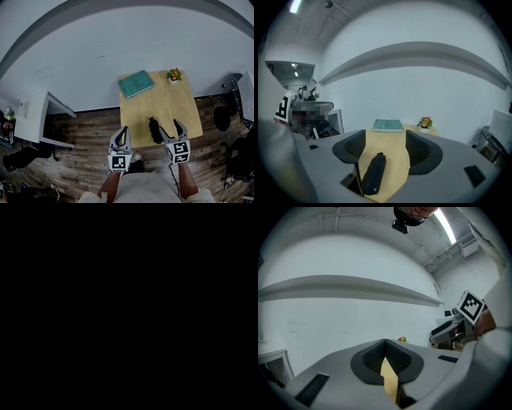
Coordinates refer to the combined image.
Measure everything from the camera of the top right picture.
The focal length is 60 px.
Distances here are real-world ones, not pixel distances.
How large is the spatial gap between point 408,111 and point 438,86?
389 mm

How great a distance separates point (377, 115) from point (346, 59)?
90.5cm

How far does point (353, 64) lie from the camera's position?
765 mm

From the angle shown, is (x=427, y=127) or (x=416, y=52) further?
(x=416, y=52)

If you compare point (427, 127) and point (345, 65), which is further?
point (345, 65)

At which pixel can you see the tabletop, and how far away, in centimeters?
[391,148], 29.4 centimeters

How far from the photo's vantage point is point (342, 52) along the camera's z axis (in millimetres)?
742

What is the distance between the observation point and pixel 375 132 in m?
0.439

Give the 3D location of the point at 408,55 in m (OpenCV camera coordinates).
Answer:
(0.252, -0.478, 0.527)

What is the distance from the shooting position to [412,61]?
0.527 meters

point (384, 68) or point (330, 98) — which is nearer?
point (384, 68)

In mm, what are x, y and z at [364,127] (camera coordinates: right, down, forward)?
(-298, 407, 810)

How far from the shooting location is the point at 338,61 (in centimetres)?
78.8

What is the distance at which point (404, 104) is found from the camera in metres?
0.586

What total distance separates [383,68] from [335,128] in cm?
169.8

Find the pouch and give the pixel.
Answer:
(373,173)

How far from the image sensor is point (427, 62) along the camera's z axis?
47.1 cm

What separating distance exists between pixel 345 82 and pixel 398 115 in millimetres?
1007

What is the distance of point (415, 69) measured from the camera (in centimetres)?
52.5
